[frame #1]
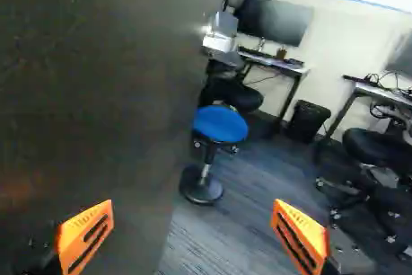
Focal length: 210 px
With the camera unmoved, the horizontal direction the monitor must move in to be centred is left.
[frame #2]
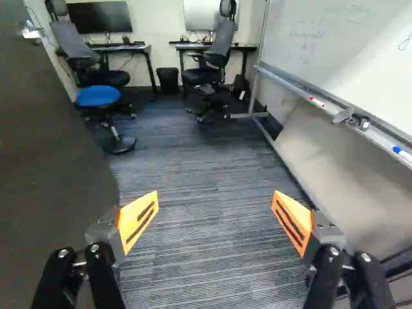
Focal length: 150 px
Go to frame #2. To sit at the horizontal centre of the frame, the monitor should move right.
